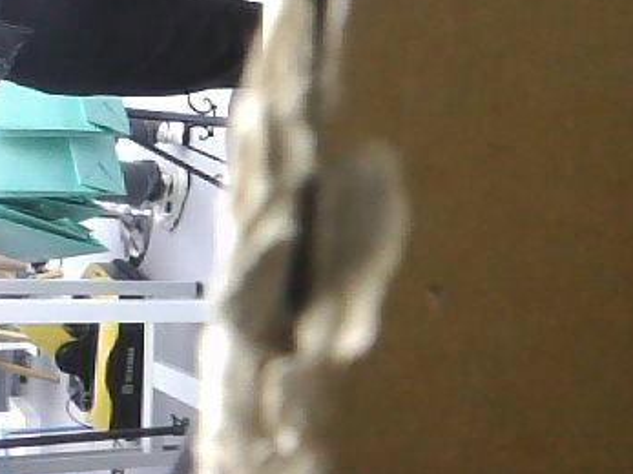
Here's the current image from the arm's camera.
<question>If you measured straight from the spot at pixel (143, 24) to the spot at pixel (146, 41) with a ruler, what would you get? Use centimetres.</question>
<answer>I get 2.0 cm.</answer>
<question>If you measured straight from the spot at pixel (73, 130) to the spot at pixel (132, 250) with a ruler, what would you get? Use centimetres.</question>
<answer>I get 105.3 cm.</answer>
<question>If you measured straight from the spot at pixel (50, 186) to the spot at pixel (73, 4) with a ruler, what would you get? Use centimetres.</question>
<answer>I get 72.3 cm.</answer>
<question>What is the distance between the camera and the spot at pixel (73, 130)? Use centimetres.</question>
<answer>163.6 cm, roughly.</answer>
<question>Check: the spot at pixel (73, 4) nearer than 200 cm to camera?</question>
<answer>Yes</answer>
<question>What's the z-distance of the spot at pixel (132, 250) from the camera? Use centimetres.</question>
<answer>Somewhere near 265.7 cm.</answer>
